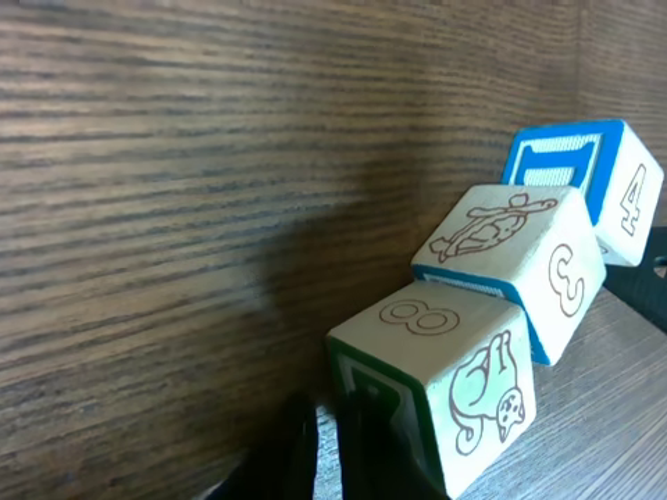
(1) Work out which of the spot at (x=567, y=31) and the spot at (x=398, y=347) is closer to the camera.
Solution: spot at (x=398, y=347)
(2) Estimate depth: the spot at (x=57, y=393). In millimeters, please.
Solution: 71
(3) From where the camera stands, is the spot at (x=377, y=228) or the spot at (x=631, y=49) closer?
Solution: spot at (x=377, y=228)
(4) the spot at (x=202, y=439) further than 57mm from cam
(yes/no)
Solution: yes
(5) distance from camera to the spot at (x=323, y=115), in millimeters?
Solution: 94
(6) Measure how far the spot at (x=377, y=228) and the spot at (x=567, y=31) are from each other. In millimeters, please.
Solution: 98
